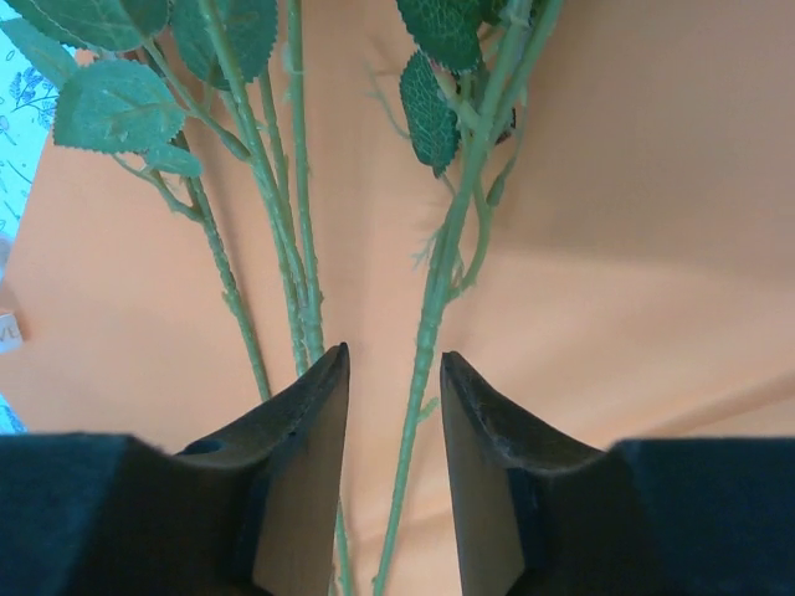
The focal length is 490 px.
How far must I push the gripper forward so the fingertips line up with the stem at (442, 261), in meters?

Approximately 0.030 meters

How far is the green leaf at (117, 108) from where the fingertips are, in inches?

Approximately 4.5 inches

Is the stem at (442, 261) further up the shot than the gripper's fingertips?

Yes

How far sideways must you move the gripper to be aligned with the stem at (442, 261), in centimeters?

1.5 centimeters right

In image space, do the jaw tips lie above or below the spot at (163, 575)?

Above

